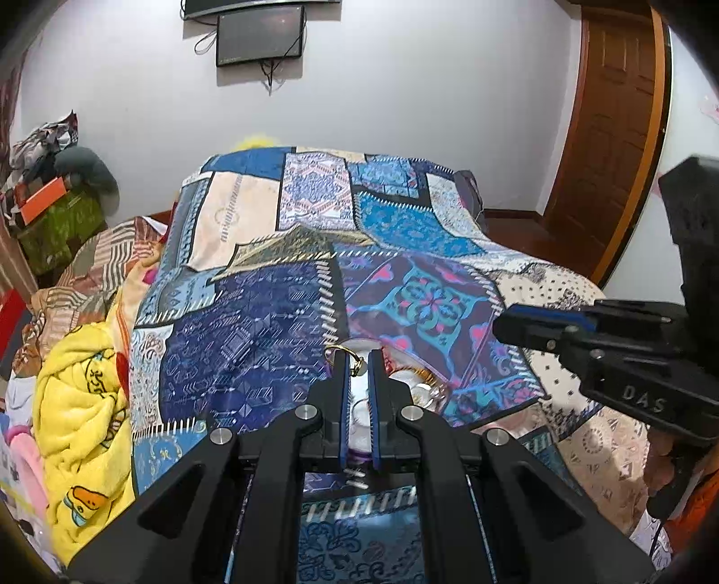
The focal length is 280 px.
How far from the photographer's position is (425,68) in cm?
108.2

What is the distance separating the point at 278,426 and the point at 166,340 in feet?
0.914

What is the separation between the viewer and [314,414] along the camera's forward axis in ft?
0.252

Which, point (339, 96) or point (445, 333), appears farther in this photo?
point (339, 96)

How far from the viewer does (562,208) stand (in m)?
1.626

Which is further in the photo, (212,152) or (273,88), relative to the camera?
(212,152)

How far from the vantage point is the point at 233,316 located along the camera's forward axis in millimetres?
259

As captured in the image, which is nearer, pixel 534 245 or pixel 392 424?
pixel 392 424

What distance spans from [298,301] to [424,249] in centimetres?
32.1

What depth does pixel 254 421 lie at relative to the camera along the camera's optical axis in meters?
0.192

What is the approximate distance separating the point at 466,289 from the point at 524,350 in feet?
0.344

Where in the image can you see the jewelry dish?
(420,382)

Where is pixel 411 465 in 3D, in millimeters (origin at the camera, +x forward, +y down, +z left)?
(66, 50, -14)

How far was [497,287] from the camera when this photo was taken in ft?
1.082

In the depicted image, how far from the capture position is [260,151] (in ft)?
2.139

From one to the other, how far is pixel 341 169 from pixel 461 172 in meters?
1.129

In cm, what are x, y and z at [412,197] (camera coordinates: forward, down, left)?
(69.5, -24.2, -13.7)

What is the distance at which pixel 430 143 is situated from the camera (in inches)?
55.21
